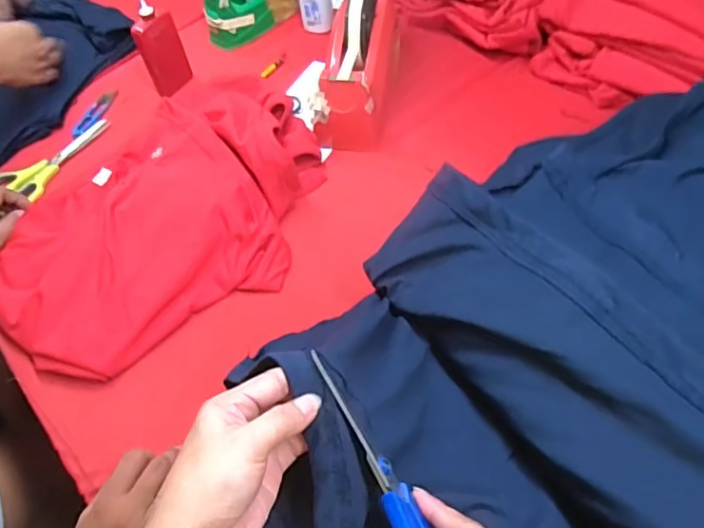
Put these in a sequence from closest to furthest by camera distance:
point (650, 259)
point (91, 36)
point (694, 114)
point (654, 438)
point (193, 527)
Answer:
point (193, 527) → point (654, 438) → point (650, 259) → point (694, 114) → point (91, 36)

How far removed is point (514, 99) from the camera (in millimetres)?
716

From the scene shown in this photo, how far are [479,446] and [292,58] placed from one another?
609mm

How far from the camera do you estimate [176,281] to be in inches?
22.34

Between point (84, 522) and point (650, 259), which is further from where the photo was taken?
point (84, 522)

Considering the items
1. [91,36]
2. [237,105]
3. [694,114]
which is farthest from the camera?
[91,36]

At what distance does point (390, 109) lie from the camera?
0.733 meters

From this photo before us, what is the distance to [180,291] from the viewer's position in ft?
1.858

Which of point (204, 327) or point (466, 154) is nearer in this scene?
point (204, 327)

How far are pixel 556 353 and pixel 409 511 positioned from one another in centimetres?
13.3

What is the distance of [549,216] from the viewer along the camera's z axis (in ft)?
1.409

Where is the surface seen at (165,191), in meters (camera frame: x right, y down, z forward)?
(-0.204, -0.077, 0.607)

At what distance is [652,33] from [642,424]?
1.544 feet

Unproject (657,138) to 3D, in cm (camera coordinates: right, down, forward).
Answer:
(26.2, -10.7, 52.2)

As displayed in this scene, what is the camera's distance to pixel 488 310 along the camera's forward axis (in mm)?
402

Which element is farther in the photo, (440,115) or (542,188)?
(440,115)

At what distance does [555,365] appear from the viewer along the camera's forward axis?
36.4 cm

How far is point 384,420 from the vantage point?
1.241 feet

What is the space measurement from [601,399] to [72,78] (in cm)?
85.4

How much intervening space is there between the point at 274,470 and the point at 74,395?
0.272 metres

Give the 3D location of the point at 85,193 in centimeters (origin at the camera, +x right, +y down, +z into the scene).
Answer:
(-31.4, -8.2, 64.9)

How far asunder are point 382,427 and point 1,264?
1.553 feet

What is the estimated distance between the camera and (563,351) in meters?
0.362
